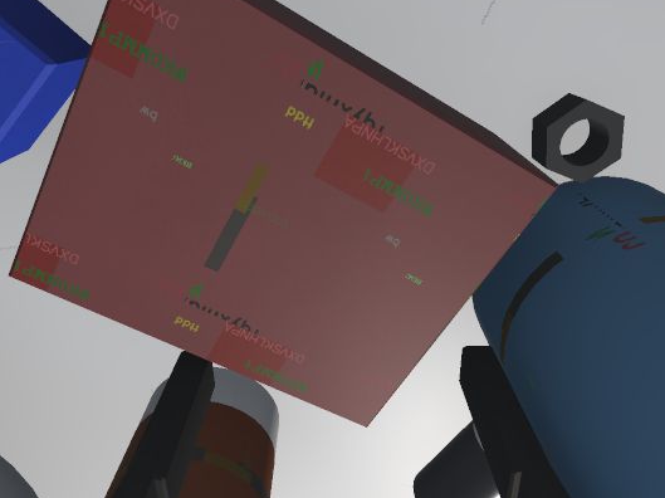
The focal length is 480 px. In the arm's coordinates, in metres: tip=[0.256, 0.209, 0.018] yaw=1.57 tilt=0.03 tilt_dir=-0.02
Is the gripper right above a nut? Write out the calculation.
Nut: pixel (592, 150)
Spot straight below the gripper: (336, 287)
Offset right in the image ≈ 0.069 m
Offset up in the image ≈ 0.045 m
Image right, in the arm's axes = (cos(yaw), sin(yaw)) = (cos(1.57), sin(1.57)) = (0.001, 1.000)
Image up, in the arm's axes = (-sin(yaw), cos(yaw)) = (-1.000, 0.001)
Move = offset right × image right + offset up × image up = 0.069 × (0.001, 1.000) + 0.045 × (-1.000, 0.001) = (-0.045, 0.069) m
Target = tip + move = (0.256, 0.209) + (-0.045, 0.069) = (0.211, 0.278) m
Length of the move = √((-0.045)² + 0.069²) = 0.082 m
Lined up (within 0.02 m)? 0.082 ≥ 0.02, so no
